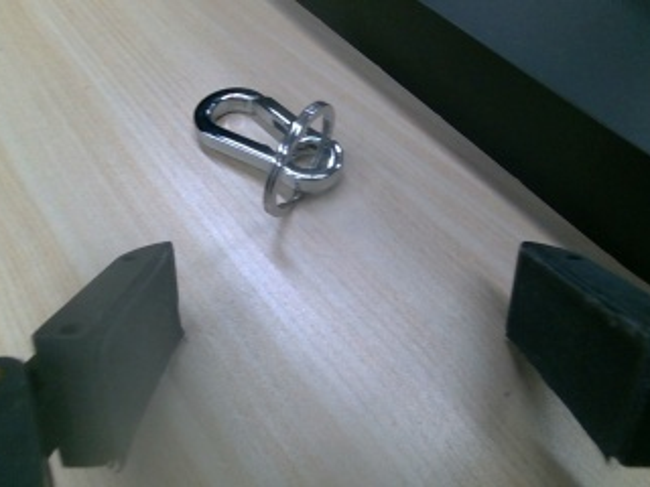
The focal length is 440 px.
Question: Which is nearer in depth, the spot at pixel (265, 100) or the spot at pixel (78, 285)?
Answer: the spot at pixel (78, 285)

Question: How much distance separates the camera from the spot at pixel (193, 335)?
Answer: 0.101 m

Question: The spot at pixel (193, 335) is how far from the spot at pixel (265, 100)?
Answer: 0.074 m

